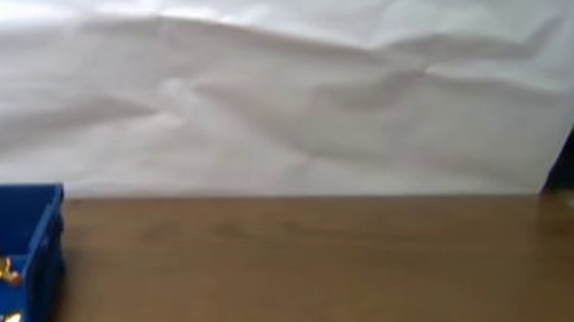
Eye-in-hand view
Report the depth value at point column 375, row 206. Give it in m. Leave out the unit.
0.686
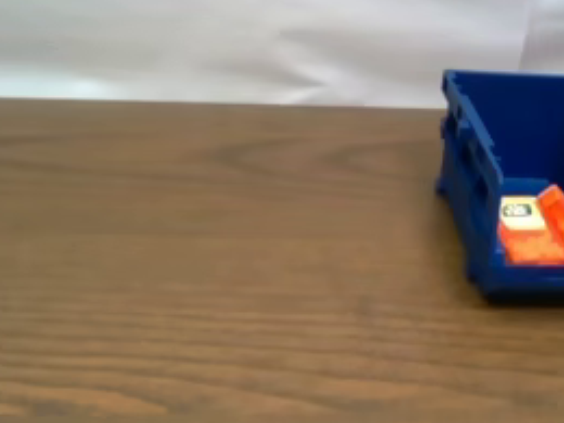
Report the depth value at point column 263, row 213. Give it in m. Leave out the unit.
0.476
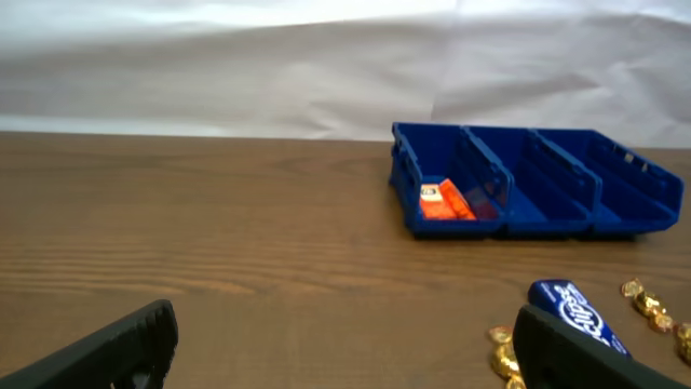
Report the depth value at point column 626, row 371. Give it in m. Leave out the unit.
0.062
